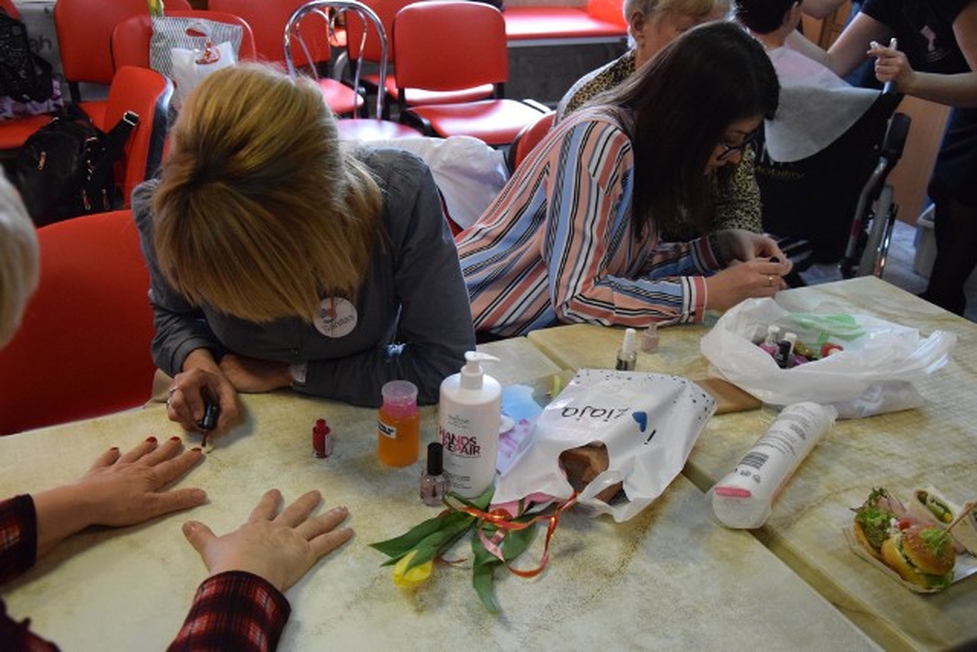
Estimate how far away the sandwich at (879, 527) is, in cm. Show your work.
Edge pixels: (891, 494), (862, 546)
True span ≈ 7.4 cm
Span in the image = √((891 - 862)² + (546 - 494)²) = 60 px
Focal length ≈ 820 px
Depth = focal length · true span / span in the image = 820 · 7.4 / 60 = 101.1 cm
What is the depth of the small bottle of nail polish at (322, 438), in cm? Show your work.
Edge pixels: (321, 418), (321, 458)
True span ≈ 5.6 cm
Span in the image = 458 - 418 = 40 px
Depth = focal length · true span / span in the image = 820 · 5.6 / 40 = 114.8 cm
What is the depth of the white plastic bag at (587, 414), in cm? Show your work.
Edge pixels: (493, 507), (713, 399)
True span ≈ 32.6 cm
Span in the image = √((713 - 493)² + (507 - 399)²) = 245 px
Depth = focal length · true span / span in the image = 820 · 32.6 / 245 = 109.1 cm
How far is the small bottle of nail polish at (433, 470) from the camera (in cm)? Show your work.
Edge pixels: (437, 441), (430, 506)
True span ≈ 8.3 cm
Span in the image = √((437 - 430)² + (506 - 441)²) = 65 px
Depth = focal length · true span / span in the image = 820 · 8.3 / 65 = 104.7 cm
